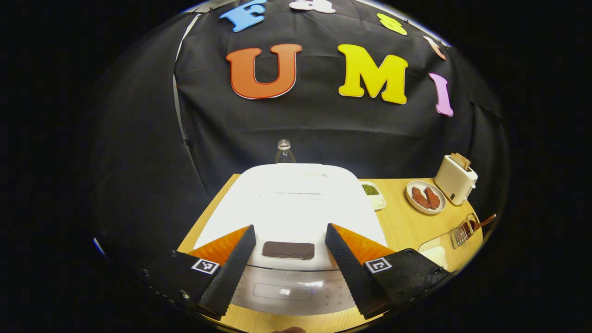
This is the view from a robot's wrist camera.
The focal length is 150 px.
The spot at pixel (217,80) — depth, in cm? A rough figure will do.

47 centimetres

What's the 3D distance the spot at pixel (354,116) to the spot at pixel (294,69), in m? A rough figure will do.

0.34 metres

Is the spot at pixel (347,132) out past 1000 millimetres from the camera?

no

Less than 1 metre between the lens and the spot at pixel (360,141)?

yes

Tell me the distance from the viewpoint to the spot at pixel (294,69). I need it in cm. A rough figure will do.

46 centimetres

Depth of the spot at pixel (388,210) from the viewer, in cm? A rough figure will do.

41 centimetres

